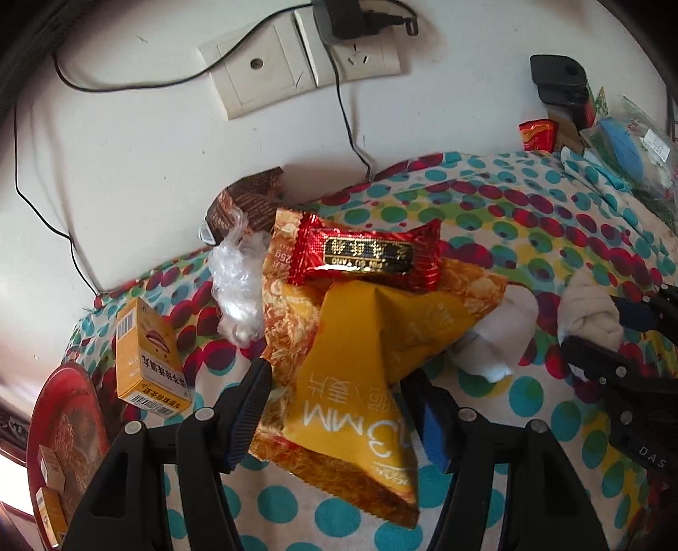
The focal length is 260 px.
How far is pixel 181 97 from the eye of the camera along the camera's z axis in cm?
15.2

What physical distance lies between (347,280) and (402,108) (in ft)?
0.75

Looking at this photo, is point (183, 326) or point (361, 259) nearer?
point (361, 259)

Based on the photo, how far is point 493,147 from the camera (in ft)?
0.86

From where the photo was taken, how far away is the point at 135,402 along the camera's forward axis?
0.12m

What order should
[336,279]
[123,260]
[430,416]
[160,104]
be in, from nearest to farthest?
[430,416], [336,279], [160,104], [123,260]

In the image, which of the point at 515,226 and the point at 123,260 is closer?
the point at 515,226

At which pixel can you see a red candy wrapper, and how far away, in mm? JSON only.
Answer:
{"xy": [365, 257], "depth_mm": 93}

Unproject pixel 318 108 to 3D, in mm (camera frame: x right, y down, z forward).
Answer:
(-15, -172, 199)

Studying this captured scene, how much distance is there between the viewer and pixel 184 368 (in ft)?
0.58

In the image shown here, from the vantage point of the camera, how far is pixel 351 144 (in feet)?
0.77

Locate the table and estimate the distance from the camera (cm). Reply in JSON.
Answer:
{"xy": [530, 237], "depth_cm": 17.3}

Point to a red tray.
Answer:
(68,428)

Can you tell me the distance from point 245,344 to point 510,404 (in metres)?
0.17

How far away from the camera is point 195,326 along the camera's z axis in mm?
200

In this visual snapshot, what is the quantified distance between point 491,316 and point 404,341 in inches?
1.86

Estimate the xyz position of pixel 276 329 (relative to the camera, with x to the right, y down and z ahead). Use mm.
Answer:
(-27, 17, 118)

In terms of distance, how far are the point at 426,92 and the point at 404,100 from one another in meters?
0.03

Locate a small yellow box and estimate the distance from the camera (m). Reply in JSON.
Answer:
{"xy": [146, 360], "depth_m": 0.134}

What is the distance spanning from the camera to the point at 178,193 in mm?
221

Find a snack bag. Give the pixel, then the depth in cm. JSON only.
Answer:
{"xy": [360, 382], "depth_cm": 7.9}

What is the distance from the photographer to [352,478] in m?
0.09

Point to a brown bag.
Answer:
[246, 204]
